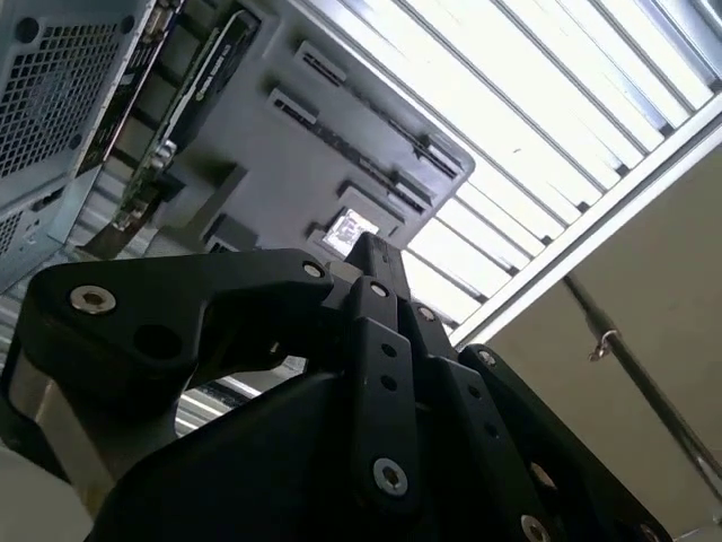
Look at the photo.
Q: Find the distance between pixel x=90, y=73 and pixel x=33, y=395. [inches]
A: 9 inches.
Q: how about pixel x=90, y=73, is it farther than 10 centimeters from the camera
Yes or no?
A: Yes.
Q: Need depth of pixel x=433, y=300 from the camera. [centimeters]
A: 43 centimeters.
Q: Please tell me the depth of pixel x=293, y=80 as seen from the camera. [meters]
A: 0.32 meters.
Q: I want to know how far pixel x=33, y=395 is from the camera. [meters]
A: 0.07 meters.
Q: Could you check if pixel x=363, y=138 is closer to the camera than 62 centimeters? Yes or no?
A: Yes.
